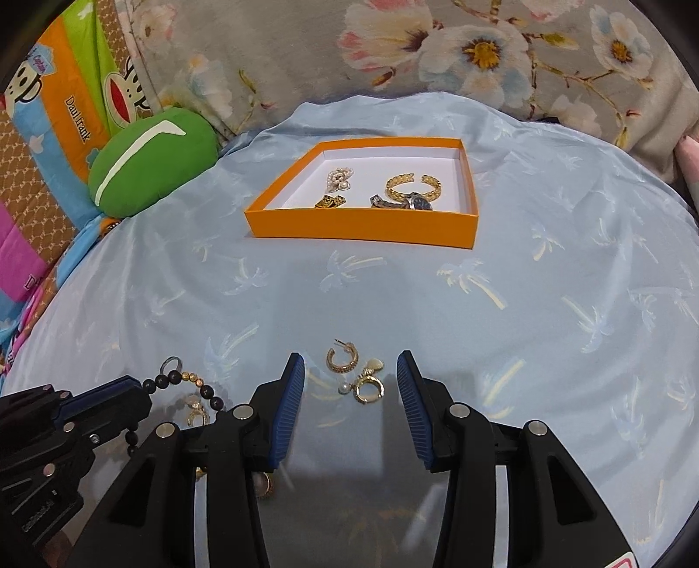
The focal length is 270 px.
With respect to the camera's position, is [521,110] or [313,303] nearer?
[313,303]

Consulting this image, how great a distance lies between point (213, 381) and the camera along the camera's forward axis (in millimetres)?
148

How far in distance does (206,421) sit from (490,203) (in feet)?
0.976

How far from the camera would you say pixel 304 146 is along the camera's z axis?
425mm

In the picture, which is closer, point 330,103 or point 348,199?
point 348,199

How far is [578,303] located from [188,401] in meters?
0.269

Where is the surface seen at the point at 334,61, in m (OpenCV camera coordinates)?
(-0.032, -0.442, 0.372)

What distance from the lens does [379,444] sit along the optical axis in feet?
0.371

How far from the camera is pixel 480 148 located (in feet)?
1.032

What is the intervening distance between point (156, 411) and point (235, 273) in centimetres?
13.3

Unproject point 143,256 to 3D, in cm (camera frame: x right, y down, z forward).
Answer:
(-28.3, -5.1, 28.6)

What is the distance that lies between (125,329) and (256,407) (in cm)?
21.9

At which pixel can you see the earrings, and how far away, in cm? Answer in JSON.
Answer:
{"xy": [352, 365], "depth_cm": 14.5}

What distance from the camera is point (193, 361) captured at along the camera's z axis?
0.528ft

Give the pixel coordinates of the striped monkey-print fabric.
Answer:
(73, 117)

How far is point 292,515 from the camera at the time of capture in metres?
0.092

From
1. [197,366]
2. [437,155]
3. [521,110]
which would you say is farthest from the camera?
[521,110]

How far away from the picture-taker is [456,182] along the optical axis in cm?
27.3

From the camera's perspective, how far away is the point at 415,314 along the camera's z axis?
0.163m
